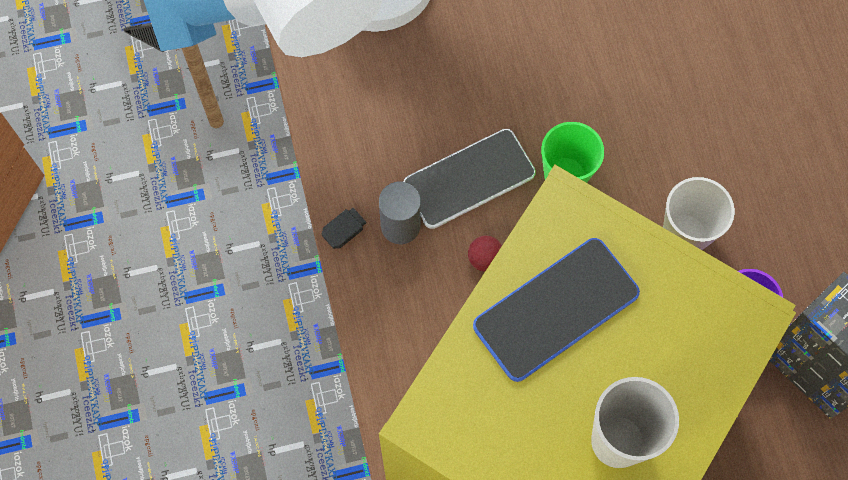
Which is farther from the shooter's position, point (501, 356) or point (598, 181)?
point (598, 181)

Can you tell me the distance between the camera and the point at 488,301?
116.4 centimetres

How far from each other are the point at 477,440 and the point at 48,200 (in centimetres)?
157.2

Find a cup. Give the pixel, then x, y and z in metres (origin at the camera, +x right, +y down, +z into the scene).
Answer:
[633, 422], at (0.178, 0.155, 1.125)

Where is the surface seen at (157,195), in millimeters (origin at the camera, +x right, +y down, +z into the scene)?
(-501, -84, 2488)

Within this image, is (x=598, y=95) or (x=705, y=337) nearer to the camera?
(x=705, y=337)

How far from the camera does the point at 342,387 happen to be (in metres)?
2.372

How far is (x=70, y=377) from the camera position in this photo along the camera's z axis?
237.6 cm

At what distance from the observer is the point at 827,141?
4.994 feet

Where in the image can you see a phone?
(471, 177)

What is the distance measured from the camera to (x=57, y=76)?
101.00 inches

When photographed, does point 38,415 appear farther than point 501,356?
Yes

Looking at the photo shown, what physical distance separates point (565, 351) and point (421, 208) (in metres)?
0.382

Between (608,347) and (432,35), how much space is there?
0.552 meters

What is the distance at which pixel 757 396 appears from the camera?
4.681 ft

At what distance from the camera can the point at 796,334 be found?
4.372 ft

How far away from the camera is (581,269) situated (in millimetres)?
1165

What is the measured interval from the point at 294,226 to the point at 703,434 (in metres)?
1.438

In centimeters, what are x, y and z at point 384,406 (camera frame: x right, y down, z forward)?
(-4.2, 17.9, 142.2)
